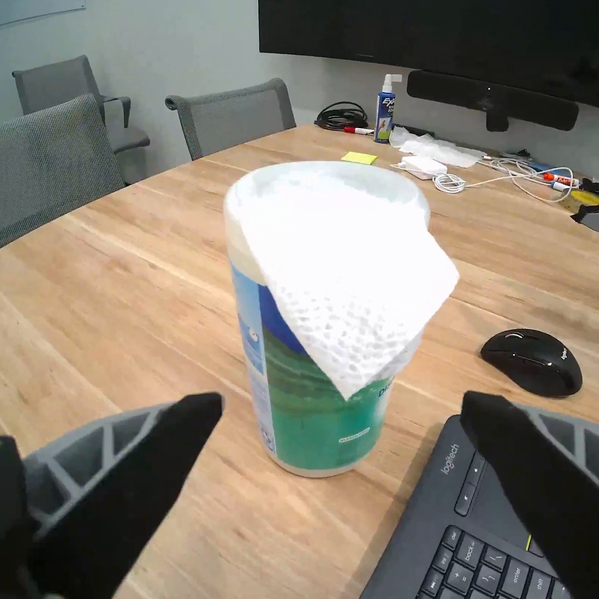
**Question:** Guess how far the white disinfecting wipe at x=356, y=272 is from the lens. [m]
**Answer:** The camera is 0.150 meters from the white disinfecting wipe at x=356, y=272.

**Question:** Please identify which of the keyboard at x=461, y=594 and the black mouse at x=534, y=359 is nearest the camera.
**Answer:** The keyboard is nearer the lens.

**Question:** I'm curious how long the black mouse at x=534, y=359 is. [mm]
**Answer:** Looks like 97 millimeters.

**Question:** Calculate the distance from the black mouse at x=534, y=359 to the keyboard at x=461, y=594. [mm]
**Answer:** approx 225 millimeters

